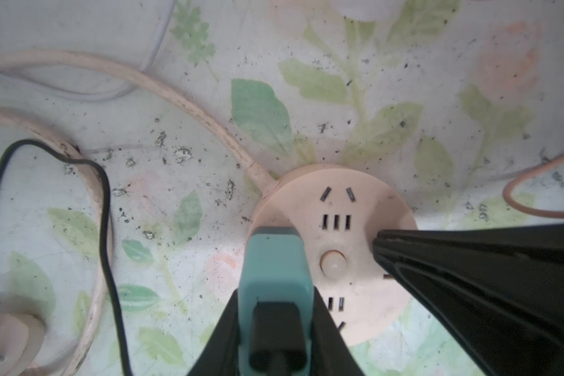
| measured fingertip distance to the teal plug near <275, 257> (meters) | 0.027 |
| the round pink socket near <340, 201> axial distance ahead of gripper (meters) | 0.035 |
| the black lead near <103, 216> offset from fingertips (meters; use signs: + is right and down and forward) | (-0.110, -0.006, 0.053) |
